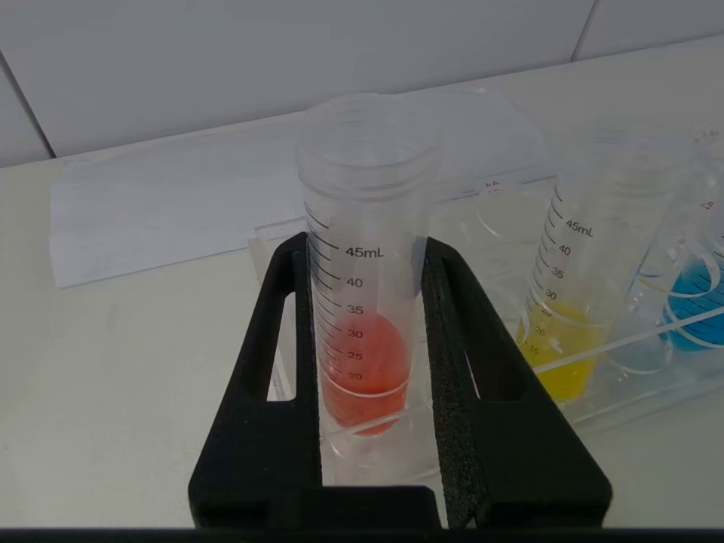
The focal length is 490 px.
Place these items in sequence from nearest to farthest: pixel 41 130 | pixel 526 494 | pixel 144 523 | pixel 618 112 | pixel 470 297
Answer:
1. pixel 526 494
2. pixel 470 297
3. pixel 144 523
4. pixel 41 130
5. pixel 618 112

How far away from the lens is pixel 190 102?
0.31 m

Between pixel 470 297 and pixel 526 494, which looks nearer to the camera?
pixel 526 494

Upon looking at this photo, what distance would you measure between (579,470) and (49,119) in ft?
1.10

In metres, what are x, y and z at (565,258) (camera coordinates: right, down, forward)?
(0.059, -0.004, 0.147)

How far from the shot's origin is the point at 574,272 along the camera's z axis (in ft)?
0.48

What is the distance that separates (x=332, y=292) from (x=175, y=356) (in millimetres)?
134

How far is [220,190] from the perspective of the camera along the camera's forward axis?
0.944 ft

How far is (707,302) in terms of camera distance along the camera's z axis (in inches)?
7.66

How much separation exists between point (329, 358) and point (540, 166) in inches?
9.30

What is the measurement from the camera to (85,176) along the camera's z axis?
11.26 inches

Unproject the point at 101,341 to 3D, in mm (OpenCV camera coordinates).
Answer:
(-125, 33, 223)

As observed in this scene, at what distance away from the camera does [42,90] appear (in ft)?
0.90

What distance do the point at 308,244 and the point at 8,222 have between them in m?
0.24

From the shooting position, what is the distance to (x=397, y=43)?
13.20 inches

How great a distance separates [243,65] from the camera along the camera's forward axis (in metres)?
0.31

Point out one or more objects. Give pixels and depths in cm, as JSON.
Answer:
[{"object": "rack", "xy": [677, 377], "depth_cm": 23.0}, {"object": "red tube", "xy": [366, 301], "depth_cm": 11.7}]

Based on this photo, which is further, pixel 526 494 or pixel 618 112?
pixel 618 112
